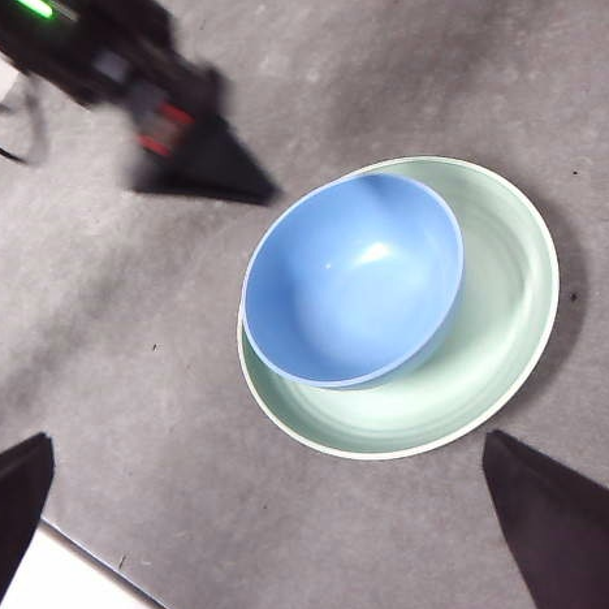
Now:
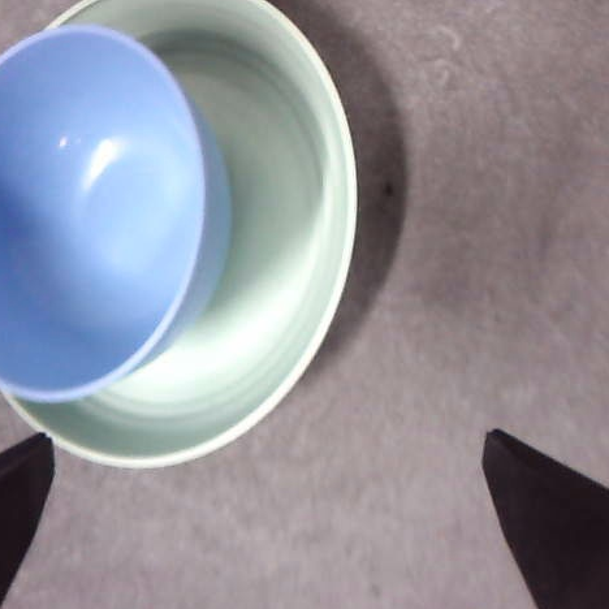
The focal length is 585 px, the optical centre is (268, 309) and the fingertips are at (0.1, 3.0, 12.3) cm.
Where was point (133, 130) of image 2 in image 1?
[398, 243]
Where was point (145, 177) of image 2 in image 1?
[397, 274]
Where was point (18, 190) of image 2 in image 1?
[297, 275]
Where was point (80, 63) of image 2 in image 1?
[378, 196]
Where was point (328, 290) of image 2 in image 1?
[527, 357]
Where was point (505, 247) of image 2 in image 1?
out of view
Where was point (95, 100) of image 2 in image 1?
[376, 221]
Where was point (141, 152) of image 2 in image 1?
[399, 258]
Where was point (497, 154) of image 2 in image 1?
out of view
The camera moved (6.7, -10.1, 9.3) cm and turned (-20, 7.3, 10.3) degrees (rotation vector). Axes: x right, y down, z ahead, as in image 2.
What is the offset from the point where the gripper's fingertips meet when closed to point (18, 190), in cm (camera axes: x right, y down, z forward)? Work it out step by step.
Same point in image 1: (297, 275)
Lens distortion: small
With the camera's turn undone = (297, 275) rotated by (20, -7.3, -10.3) degrees = (194, 59)
Shift in x = 194 - 18 = 176 px
Pixels from centre = 194 - 268 = -74 px
Depth = (focal length * move right - pixels from centre * move ahead) / shift = (585 * 6.7 - (-74) * 9.3) / 176 = (3919.5 - (-688.2)) / 176 = 4607.7 / 176 = 26.2 cm
Right of the camera = (x - centre x) * depth / focal length = (18 - 268) * 26.2 / 585 = -11.2 cm
Down from the camera = (y - centre y) * depth / focal length = (190 - 309) * 26.2 / 585 = -5.3 cm
From the fingertips = (right, down, depth) - fingertips = (-11.2, -5.3, 26.2) - (0.1, 3.0, 12.3) = (-11.3, -8.3, 13.9) cm
If I closed now, would that point be between the fingertips? no
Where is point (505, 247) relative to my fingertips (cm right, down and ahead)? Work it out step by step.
Same point in image 1: out of view, so can't triangulate
Estimated depth ~ 20.6 cm
Right of the camera = (x - centre x) * depth / focal length = (505 - 268) * 20.6 / 585 = 8.3 cm
Down from the camera = (y - centre y) * depth / focal length = (247 - 309) * 20.6 / 585 = -2.2 cm
From the fingertips = (right, down, depth) - fingertips = (8.3, -2.2, 20.6) - (0.1, 3.0, 12.3) = (8.2, -5.2, 8.3) cm
If I closed now, would that point be between the fingertips? no
